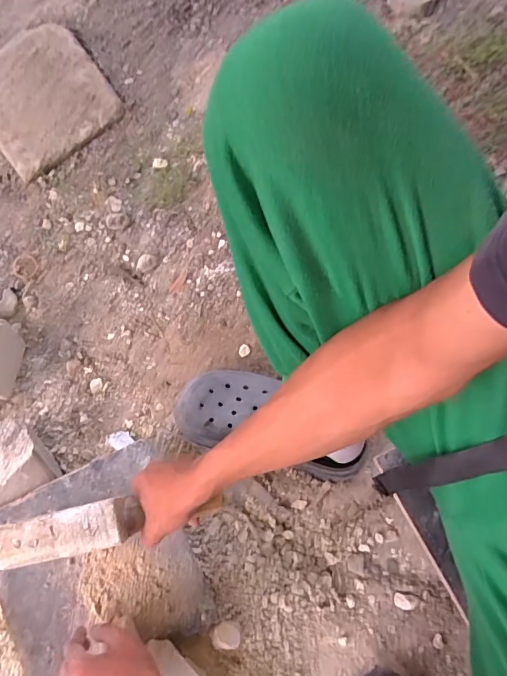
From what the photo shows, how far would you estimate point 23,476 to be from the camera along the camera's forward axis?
0.538 metres

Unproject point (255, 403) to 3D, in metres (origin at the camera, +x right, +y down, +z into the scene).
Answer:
(-0.002, 0.092, 0.601)

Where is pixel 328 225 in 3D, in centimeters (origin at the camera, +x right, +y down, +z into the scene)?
(4.4, -6.7, 30.9)

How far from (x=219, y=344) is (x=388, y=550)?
38.3 centimetres

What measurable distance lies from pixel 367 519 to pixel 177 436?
0.975 feet

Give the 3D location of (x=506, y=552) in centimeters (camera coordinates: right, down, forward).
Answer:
(19.0, 16.7, 34.8)

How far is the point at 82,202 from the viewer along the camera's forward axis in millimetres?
733

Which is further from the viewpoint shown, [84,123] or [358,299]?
[84,123]

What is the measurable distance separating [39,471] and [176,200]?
466mm

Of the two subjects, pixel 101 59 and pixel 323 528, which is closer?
pixel 323 528

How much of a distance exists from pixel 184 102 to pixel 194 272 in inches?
10.77

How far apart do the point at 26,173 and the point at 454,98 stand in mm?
695

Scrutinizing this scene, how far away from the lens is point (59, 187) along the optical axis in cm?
72.8

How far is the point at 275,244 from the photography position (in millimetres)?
328

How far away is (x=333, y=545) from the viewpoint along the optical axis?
621mm

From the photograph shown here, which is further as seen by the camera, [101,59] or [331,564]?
[101,59]

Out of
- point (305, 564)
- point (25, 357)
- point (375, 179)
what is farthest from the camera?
point (25, 357)

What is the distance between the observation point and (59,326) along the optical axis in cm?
68.1

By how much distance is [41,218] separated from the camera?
715mm

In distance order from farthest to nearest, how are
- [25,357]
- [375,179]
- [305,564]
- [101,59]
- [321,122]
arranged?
[101,59] → [25,357] → [305,564] → [375,179] → [321,122]

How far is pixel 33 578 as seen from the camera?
495mm

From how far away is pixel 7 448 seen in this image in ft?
1.778

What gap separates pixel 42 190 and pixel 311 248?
1.876ft
